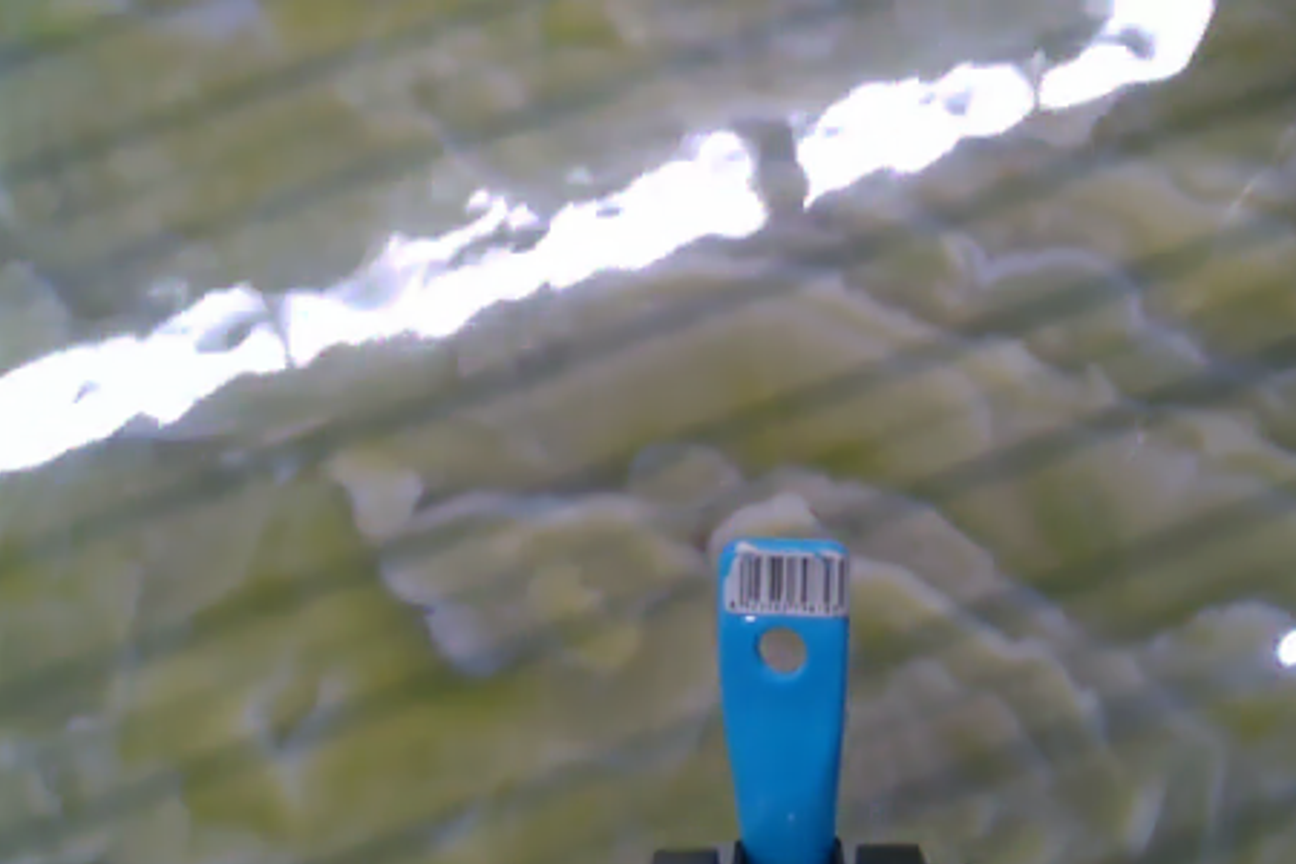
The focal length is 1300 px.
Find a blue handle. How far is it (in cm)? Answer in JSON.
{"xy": [781, 574], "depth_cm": 15.9}
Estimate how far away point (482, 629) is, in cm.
37.1
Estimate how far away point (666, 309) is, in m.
0.393
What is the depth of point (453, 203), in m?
0.401
